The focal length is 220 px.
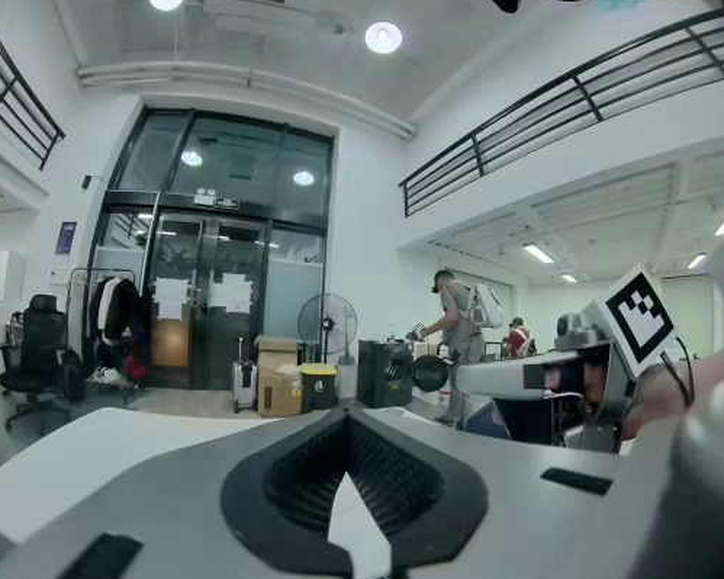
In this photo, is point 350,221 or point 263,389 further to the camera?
point 350,221

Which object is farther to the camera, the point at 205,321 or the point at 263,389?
the point at 205,321

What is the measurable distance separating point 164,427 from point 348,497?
0.581 m

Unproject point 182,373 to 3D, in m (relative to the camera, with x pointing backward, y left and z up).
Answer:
(-2.254, 2.392, -1.117)

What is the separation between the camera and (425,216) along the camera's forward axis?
3.243m

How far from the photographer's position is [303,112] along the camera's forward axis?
3227 millimetres

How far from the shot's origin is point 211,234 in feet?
8.703

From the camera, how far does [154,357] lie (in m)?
2.097

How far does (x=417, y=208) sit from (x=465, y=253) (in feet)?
5.119

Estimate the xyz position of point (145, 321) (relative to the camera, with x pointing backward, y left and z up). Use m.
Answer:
(-2.069, 2.806, -0.388)

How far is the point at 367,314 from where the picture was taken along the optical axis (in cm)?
332.2

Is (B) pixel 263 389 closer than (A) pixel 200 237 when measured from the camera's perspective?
Yes

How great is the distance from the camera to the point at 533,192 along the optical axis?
184.3 cm

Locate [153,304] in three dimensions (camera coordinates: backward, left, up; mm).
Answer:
(-2174, 2759, -162)

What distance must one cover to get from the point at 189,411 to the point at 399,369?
100.08 inches

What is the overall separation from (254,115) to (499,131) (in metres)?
3.827

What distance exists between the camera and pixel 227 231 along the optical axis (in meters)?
2.772

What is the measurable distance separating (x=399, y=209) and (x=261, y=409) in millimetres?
3767

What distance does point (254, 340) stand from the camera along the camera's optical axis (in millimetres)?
2781

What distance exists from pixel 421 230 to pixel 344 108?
263.8 centimetres

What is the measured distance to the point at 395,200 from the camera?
12.693 feet

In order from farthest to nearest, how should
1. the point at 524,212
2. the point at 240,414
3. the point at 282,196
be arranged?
the point at 282,196, the point at 524,212, the point at 240,414

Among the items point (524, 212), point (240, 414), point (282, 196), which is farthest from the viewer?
point (282, 196)
